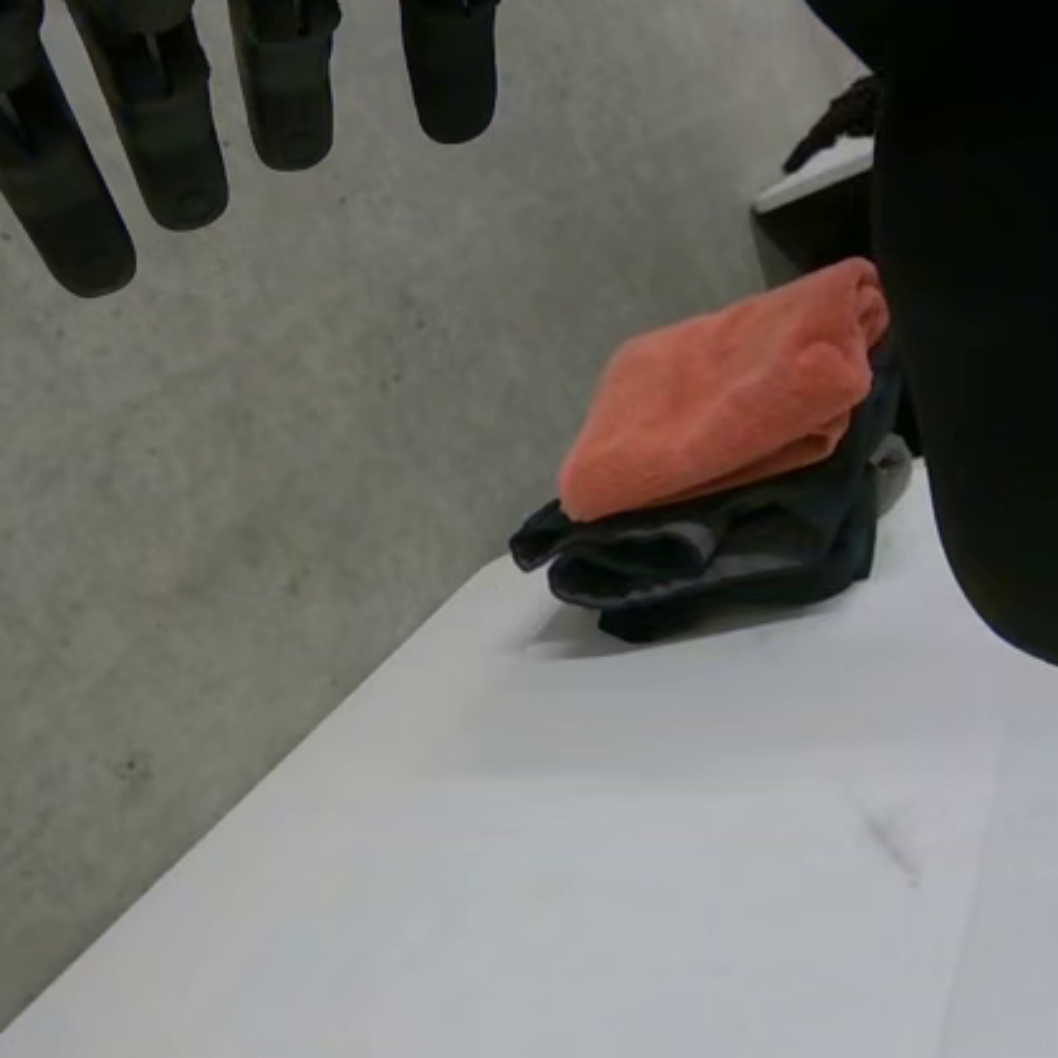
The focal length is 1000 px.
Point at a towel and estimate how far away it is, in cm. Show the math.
Pixel: (723, 400)
Edge pixels: (567, 458), (873, 346)
Size in pixels = √((873 − 567)² + (458 − 346)²) = 326 px
Physical size ≈ 20.0 cm
Depth = focal length × physical size ÷ size in pixels = 1000 × 20.0 ÷ 326 = 61.3 cm
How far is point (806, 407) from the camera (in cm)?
54.8
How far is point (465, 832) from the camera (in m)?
0.564
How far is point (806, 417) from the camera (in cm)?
55.3
